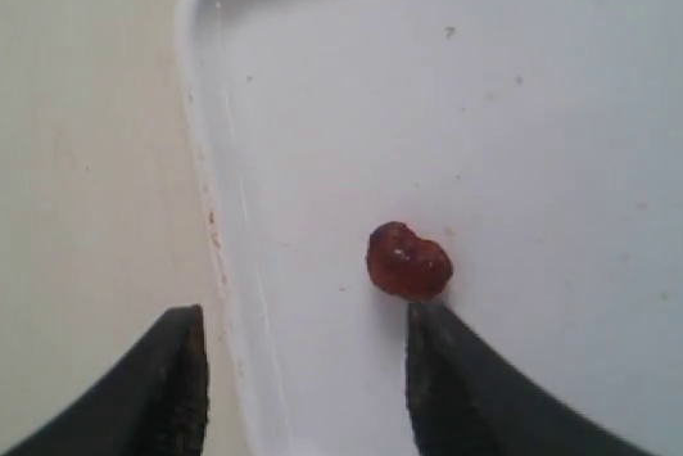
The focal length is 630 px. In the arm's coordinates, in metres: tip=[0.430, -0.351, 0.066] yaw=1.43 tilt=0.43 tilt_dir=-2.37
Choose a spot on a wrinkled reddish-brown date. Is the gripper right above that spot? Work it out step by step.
Wrinkled reddish-brown date: at (407, 265)
Spot straight below the gripper: (376, 273)
Error right in the picture ≈ 0.009 m
Error up in the picture ≈ 0.003 m
Picture right, in the arm's axes = (cos(yaw), sin(yaw)) = (cos(1.43), sin(1.43)) = (0.140, 0.990)
Picture up, in the arm's axes = (-sin(yaw), cos(yaw)) = (-0.990, 0.140)
Move = error right × picture right + error up × picture up = 0.009 × (0.140, 0.990) + 0.003 × (-0.990, 0.140) = (-0.002, 0.009) m
New position = tip + move = (0.430, -0.351) + (-0.002, 0.009) = (0.428, -0.342) m
Distance to move = √((-0.002)² + 0.009²) = 0.009 m
Lined up (within 0.02 m)? 0.009 < 0.02, so yes
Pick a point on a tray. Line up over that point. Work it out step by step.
Tray: at (479, 75)
Spot straight below the gripper: (376, 273)
Error right in the picture ≈ 0.025 m
Error up in the picture ≈ 0.056 m
Picture right, in the arm's axes = (cos(yaw), sin(yaw)) = (cos(1.43), sin(1.43)) = (0.140, 0.990)
Picture up, in the arm's axes = (-sin(yaw), cos(yaw)) = (-0.990, 0.140)
Move = error right × picture right + error up × picture up = 0.025 × (0.140, 0.990) + 0.056 × (-0.990, 0.140) = (-0.052, 0.033) m
New position = tip + move = (0.430, -0.351) + (-0.052, 0.033) = (0.378, -0.318) m
Distance to move = √((-0.052)² + 0.033²) = 0.062 m
Lined up already (within 0.02 m)? 0.062 ≥ 0.02, so no
